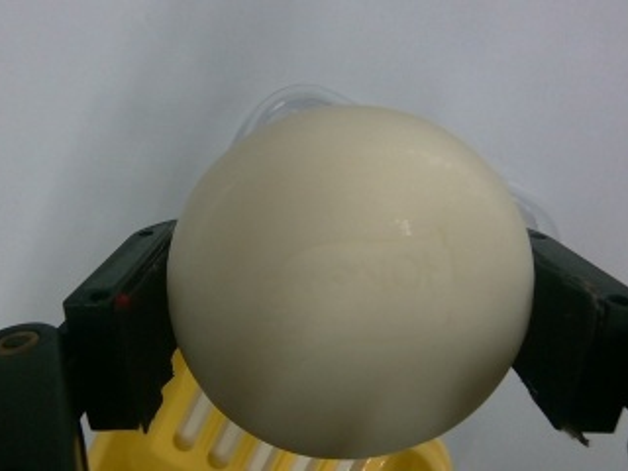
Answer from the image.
Could you estimate how far pixel column 136, row 275 is from the camera in inches? About 3.0 inches
Could you estimate how far the white egg seen at column 350, row 285 is from the camera in inches? About 2.8 inches
Could you estimate how far pixel column 509, row 254 is from the camera in inches? About 3.1 inches
Could you estimate how far pixel column 371, row 22 is from the camera in inches? About 7.1 inches
